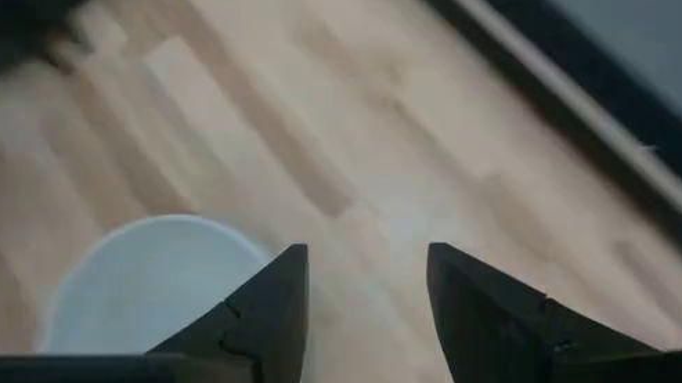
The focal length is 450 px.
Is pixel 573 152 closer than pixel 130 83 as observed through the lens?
Yes

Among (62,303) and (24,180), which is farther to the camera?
(24,180)

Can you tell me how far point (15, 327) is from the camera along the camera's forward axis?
40.2cm

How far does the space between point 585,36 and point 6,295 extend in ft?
2.928

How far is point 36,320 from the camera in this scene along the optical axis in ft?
1.322

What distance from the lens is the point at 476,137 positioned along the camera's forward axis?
435mm

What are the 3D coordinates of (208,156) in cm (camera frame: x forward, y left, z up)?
(43.8, 13.1, 3.4)

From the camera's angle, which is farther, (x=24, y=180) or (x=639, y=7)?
(x=639, y=7)

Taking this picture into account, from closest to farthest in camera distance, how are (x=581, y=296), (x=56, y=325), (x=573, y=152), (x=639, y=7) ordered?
1. (x=56, y=325)
2. (x=581, y=296)
3. (x=573, y=152)
4. (x=639, y=7)

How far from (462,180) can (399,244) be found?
8.6 cm

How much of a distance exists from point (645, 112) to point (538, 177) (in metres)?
0.446

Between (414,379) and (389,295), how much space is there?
72mm

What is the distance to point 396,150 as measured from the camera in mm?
435

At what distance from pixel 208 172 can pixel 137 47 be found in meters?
0.167

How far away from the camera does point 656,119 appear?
72.5 centimetres

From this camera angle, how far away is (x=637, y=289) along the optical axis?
0.396m

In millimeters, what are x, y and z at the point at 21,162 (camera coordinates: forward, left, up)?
(442, 326, 30)

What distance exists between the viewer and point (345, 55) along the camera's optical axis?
0.461m

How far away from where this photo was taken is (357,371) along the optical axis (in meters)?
0.386

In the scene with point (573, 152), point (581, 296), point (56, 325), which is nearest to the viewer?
point (56, 325)

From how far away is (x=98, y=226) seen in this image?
0.423 meters

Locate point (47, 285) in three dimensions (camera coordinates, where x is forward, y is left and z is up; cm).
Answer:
(41.1, 27.6, -8.8)

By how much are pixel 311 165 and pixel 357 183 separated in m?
0.047
